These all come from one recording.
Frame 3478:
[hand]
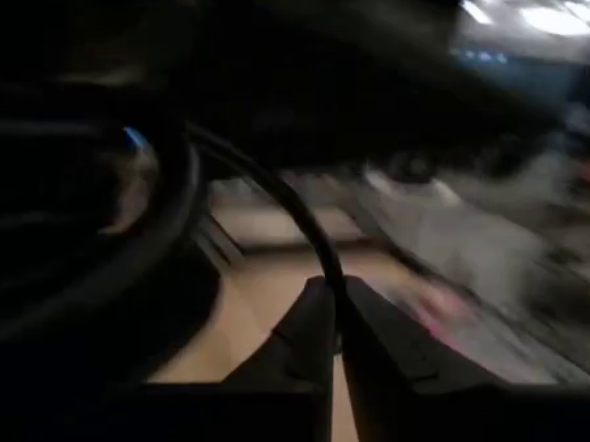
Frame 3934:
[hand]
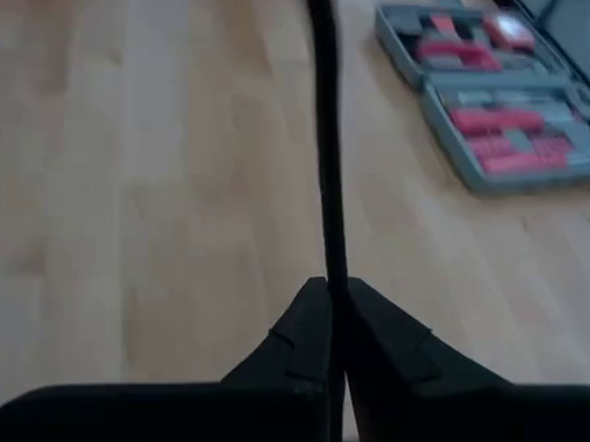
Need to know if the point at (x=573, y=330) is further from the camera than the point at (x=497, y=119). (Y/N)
N.
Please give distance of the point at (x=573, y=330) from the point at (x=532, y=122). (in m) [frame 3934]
0.205 m.
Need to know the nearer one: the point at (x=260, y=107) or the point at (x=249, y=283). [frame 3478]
The point at (x=260, y=107).
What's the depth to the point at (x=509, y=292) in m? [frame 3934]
0.309 m.
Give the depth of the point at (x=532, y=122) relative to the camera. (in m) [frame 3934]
0.407 m.
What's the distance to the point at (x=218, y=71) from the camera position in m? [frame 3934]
0.383 m.
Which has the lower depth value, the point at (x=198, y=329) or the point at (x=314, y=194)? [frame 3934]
The point at (x=198, y=329).
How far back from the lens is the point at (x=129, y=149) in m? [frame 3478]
0.113 m.
